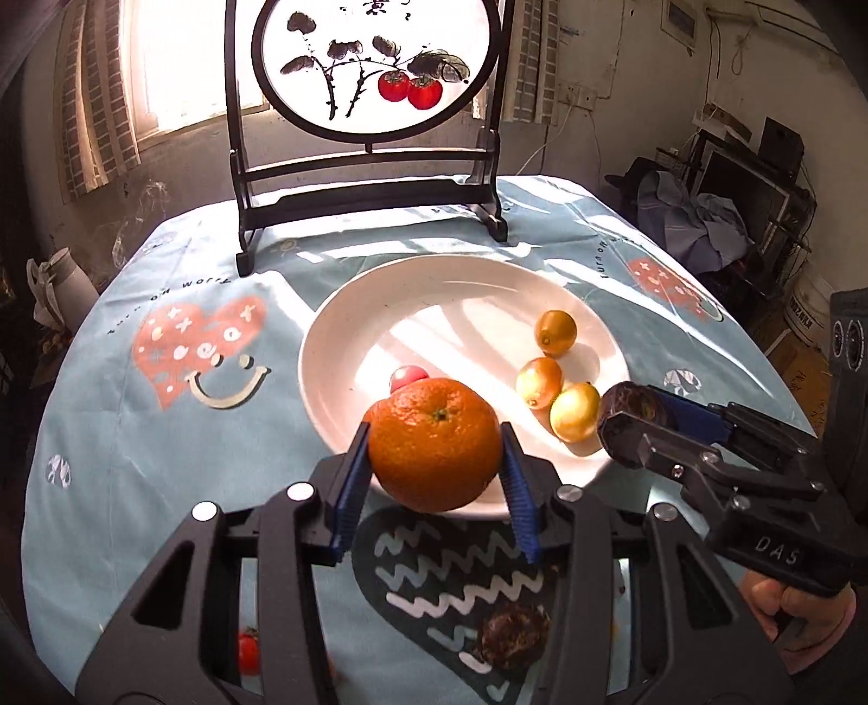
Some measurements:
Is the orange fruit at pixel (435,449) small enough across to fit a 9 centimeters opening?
yep

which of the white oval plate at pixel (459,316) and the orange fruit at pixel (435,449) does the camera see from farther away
white oval plate

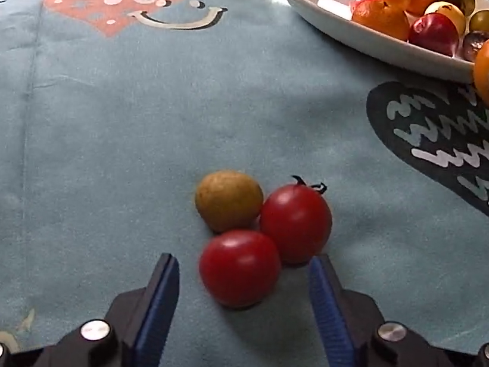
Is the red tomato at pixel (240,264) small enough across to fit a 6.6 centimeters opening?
yep

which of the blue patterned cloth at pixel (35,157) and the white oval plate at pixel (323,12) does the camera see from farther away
white oval plate

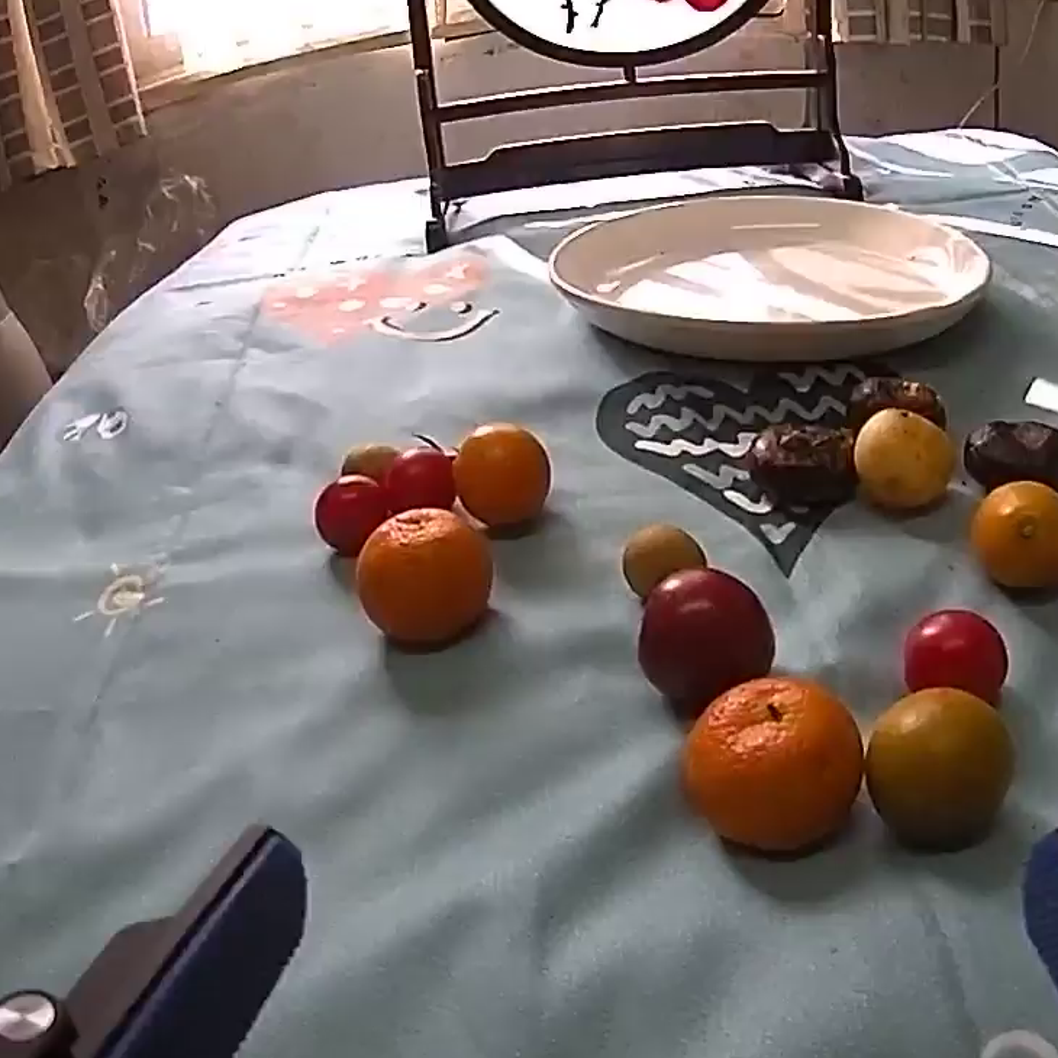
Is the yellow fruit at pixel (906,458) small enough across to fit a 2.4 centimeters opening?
nope

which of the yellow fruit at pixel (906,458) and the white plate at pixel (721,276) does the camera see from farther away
white plate

